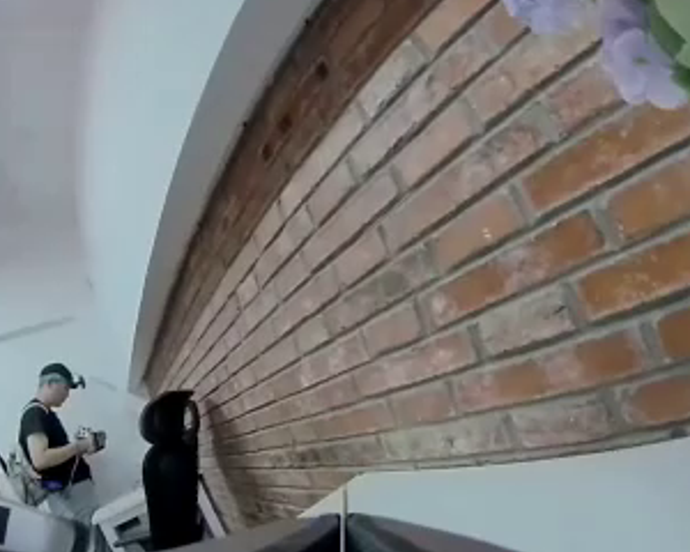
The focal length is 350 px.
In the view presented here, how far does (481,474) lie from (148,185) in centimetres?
93.9

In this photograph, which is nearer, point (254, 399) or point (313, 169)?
point (313, 169)

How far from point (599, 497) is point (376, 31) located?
608mm

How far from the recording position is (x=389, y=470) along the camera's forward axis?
53.7cm

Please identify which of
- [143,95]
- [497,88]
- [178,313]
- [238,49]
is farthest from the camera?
[178,313]

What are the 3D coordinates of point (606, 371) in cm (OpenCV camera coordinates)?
(26.4, 8.6, 29.3)

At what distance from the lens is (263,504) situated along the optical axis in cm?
102.1

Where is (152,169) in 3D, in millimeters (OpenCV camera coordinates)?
(-451, -267, 771)

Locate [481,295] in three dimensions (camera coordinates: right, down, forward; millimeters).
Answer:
(160, 20, 393)

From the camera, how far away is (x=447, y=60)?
38.7 centimetres

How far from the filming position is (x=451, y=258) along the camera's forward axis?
41.6 cm

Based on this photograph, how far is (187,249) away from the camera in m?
1.07

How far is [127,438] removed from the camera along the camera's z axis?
218.6 cm

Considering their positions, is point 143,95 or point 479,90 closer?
point 479,90

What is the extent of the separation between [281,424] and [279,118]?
27.12 inches

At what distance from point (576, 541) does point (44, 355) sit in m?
3.18

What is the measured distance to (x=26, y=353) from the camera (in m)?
2.05

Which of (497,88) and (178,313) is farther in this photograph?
(178,313)

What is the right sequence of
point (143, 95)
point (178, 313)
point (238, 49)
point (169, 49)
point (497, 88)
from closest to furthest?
point (497, 88) → point (238, 49) → point (169, 49) → point (143, 95) → point (178, 313)

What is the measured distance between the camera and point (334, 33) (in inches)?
19.96

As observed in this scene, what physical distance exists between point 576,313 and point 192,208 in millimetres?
814

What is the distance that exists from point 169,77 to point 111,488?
2676mm

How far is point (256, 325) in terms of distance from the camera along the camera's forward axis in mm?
816
